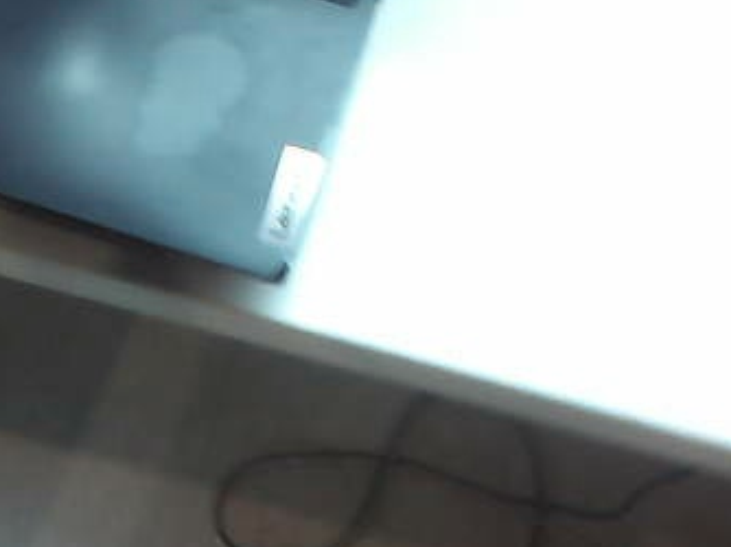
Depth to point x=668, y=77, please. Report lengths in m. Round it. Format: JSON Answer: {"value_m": 0.35}
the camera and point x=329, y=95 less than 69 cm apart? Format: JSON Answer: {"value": true}
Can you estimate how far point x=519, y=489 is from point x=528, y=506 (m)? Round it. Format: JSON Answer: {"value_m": 0.02}
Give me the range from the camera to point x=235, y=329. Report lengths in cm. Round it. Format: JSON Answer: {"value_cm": 30}
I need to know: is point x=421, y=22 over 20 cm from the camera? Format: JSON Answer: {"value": true}
